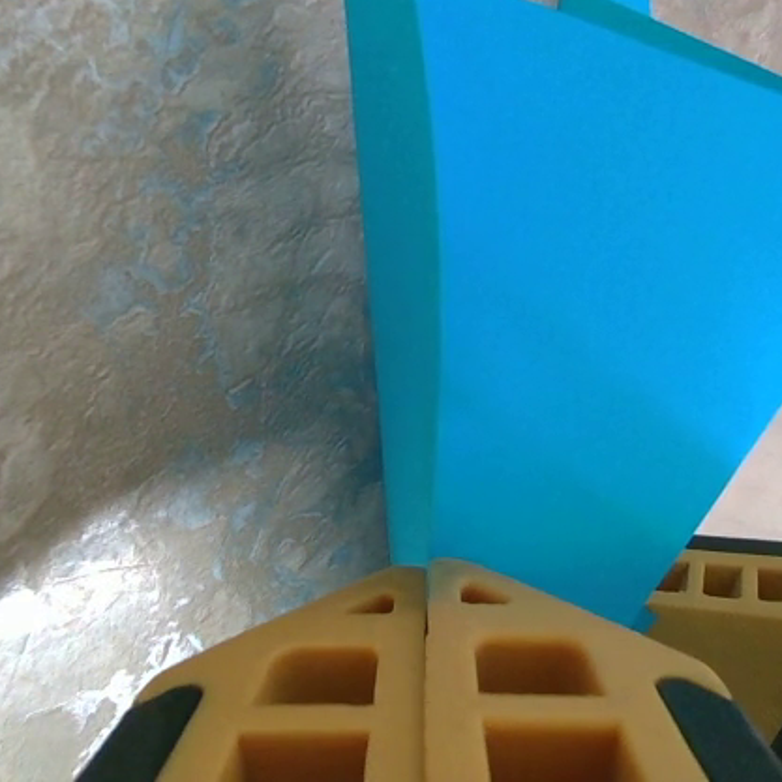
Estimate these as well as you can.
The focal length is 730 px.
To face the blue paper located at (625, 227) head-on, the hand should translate 0.029 m right and 0.038 m up.
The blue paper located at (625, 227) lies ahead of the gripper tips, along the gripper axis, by 0.032 m.
